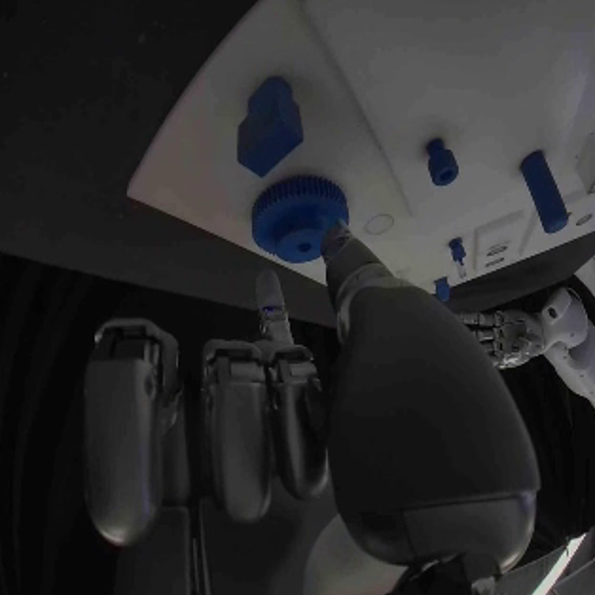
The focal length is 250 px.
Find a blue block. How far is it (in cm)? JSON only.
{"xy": [270, 124], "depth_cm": 7.1}
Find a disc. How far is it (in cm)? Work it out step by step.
Location: (300, 215)
Edges: (267, 253), (327, 180)
Size in pixels = sqrt((327 - 267)^2 + (253 - 180)^2) = 94 px
Physical size: about 4.9 cm
Distance from the camera = focal length * physical size / size in pixels = 250 * 4.9 / 94 = 13.0 cm
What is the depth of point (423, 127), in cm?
9.2
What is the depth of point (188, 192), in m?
0.116
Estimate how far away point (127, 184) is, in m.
0.103
